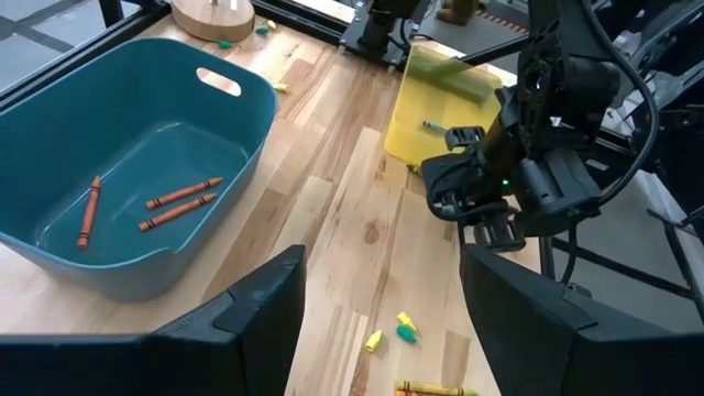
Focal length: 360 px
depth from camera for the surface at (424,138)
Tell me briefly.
I'd say 534 mm.
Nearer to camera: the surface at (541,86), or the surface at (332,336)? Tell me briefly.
The surface at (541,86) is the nearer one.
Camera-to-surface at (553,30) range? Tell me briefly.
It's about 311 mm away.
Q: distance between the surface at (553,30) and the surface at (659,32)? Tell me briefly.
That's roughly 1995 mm.
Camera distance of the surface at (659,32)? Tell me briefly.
1689 mm or so.
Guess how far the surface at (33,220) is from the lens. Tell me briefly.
Looks like 357 mm.
